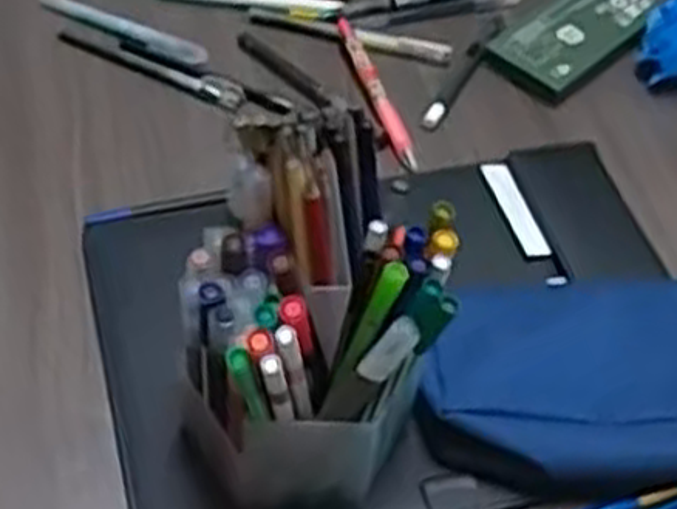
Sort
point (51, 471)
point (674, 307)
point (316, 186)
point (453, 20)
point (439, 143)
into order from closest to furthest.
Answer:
point (316, 186) < point (51, 471) < point (674, 307) < point (439, 143) < point (453, 20)

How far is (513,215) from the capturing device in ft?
2.35

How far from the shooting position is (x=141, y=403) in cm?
64.6

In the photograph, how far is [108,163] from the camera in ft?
2.51

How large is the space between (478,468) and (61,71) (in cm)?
41.7

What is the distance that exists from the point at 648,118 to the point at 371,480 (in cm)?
37.5

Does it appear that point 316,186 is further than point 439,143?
No

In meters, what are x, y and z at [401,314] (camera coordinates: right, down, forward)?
(0.025, 0.024, 0.442)

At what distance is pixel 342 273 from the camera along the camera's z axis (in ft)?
1.62

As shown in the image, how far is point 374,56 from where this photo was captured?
30.56 inches

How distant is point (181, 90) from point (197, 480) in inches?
11.46

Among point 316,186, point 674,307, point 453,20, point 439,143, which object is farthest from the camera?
point 453,20

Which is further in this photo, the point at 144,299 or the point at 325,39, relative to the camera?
the point at 325,39

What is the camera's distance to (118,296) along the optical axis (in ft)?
2.18

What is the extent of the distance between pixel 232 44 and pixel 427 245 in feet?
1.22

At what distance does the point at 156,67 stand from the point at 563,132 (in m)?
0.28

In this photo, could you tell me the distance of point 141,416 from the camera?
2.122 ft

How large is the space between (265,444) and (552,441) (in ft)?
0.51

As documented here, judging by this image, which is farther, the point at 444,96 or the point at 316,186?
the point at 444,96

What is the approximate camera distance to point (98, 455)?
0.55 m

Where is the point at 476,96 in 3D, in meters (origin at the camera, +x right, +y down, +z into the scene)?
(0.095, -0.108, 0.762)

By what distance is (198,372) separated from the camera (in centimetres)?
50.6

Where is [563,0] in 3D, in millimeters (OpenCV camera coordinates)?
(165, -186, 816)
